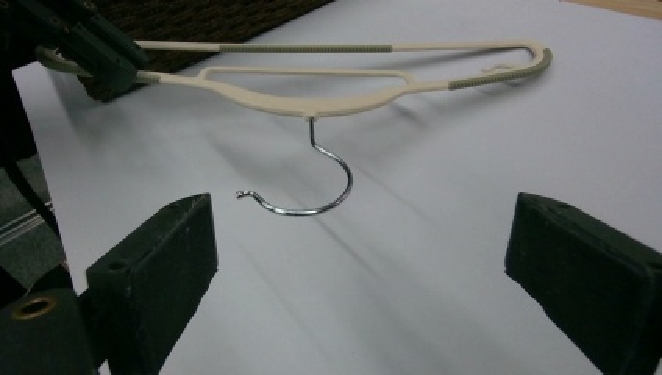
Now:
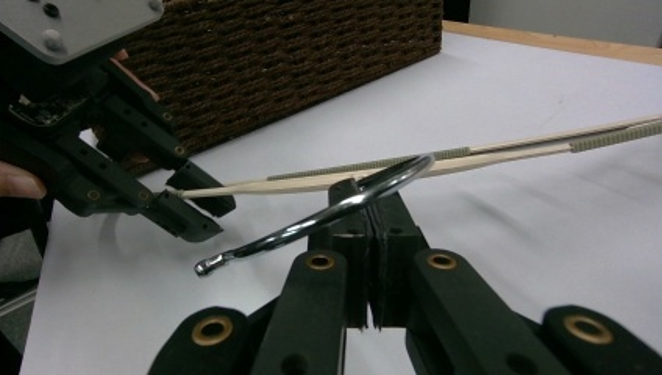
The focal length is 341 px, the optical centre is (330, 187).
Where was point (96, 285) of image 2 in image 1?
[103, 180]
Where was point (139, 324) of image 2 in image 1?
[151, 199]
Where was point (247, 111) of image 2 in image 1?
[205, 37]
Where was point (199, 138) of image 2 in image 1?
[163, 63]
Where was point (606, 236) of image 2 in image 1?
[475, 113]
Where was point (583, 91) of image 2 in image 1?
[480, 15]
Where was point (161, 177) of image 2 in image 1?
[133, 99]
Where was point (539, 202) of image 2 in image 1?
[437, 95]
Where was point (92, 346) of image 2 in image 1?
[117, 216]
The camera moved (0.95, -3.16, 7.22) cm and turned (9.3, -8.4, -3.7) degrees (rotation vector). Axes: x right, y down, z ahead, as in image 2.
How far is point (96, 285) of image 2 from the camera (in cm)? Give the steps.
Match in image 1: (103, 180)
Lens distortion: small
Corrected for the turn = (103, 180) rotated by (-9.3, 8.4, 3.7) degrees = (167, 222)
Parallax in x = 167 - 96 = 71 px
Pixels from centre = 167 - 330 = -163 px
Depth = (focal length * move right - pixels from centre * move ahead) / parallax = (341 * 0.95 - (-163) * 7.22) / 71 = (323.95 - (-1176.86)) / 71 = 1500.81 / 71 = 21.1 cm
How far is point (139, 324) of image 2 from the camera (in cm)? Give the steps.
Match in image 1: (151, 199)
Lens distortion: small
Corrected for the turn = (151, 199) rotated by (-9.3, 8.4, 3.7) degrees = (206, 243)
Parallax in y = 243 - 324 = -81 px
Pixels from centre = 243 - 187 = 56 px
Depth = (focal length * move down - pixels from centre * move ahead) / parallax = (341 * (-3.16) - 56 * 7.22) / (-81) = (-1077.56 - 404.32) / (-81) = -1481.88 / (-81) = 18.3 cm
